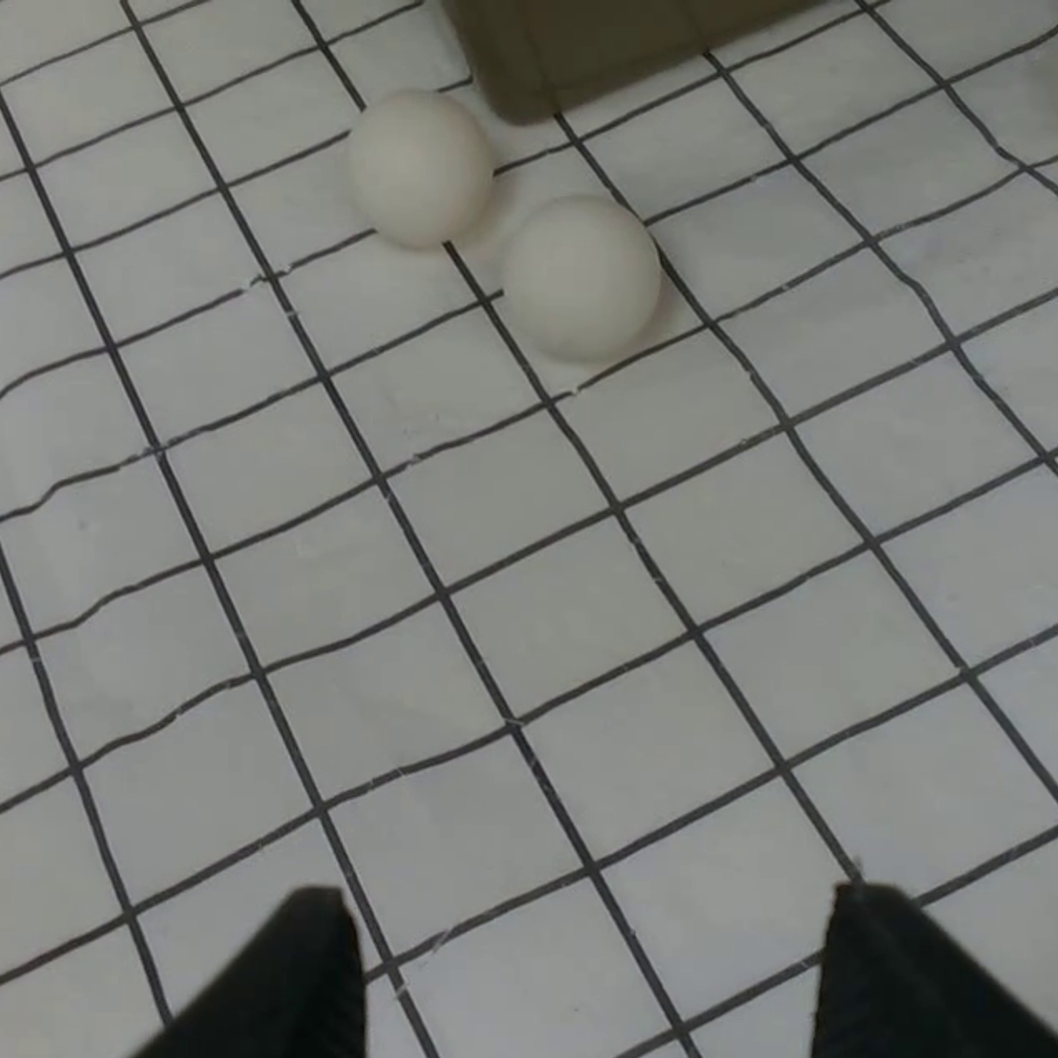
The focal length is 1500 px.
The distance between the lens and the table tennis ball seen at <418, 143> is 39.8 centimetres.
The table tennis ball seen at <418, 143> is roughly 3.8 centimetres across.
